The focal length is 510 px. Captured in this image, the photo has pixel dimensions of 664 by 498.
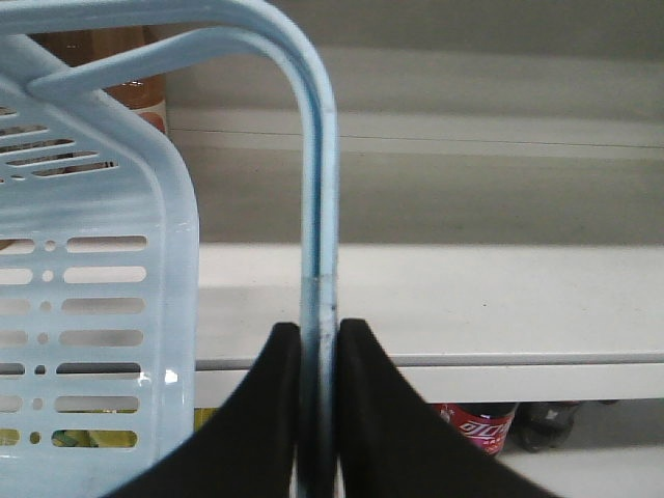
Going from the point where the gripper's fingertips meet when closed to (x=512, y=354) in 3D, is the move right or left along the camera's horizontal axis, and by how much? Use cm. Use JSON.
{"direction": "right", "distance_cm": 13.2}

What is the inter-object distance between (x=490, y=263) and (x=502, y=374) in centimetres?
11.6

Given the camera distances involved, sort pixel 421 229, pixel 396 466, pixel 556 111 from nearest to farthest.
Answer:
pixel 396 466
pixel 421 229
pixel 556 111

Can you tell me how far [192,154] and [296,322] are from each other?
29.5 centimetres

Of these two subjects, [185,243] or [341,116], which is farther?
[341,116]

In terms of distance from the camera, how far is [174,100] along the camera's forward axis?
56.7cm

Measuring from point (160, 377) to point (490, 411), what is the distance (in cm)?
36.1

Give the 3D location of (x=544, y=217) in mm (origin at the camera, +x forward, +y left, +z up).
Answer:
(531, -224, 10)

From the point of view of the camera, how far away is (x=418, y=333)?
0.38 meters

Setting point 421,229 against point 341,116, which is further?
point 341,116

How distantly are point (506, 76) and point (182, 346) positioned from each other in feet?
1.66

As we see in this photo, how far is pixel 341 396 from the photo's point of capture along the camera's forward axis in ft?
0.31

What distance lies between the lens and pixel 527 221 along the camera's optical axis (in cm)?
52.1

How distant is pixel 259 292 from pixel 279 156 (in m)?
0.25

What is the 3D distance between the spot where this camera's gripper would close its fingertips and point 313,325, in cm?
1.6

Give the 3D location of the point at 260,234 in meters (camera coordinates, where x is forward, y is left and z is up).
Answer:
(0.467, 0.058, -0.007)

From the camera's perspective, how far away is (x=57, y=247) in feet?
0.91

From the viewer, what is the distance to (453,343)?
1.219ft

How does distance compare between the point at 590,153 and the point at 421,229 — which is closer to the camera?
the point at 421,229

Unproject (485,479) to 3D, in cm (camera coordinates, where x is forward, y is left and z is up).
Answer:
(6.2, -1.9, -3.0)

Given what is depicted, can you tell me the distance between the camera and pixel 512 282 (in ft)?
1.43

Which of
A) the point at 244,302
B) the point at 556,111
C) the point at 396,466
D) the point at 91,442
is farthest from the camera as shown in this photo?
the point at 556,111

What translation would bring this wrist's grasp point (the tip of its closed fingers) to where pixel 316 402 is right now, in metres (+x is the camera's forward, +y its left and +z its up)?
(-0.014, 0.002, -0.006)

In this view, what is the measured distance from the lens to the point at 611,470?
2.045 ft

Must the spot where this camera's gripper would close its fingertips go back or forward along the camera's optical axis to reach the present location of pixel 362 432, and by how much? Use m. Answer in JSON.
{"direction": "back", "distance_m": 0.046}

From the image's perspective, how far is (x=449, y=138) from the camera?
2.115 feet

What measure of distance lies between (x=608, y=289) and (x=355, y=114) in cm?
32.8
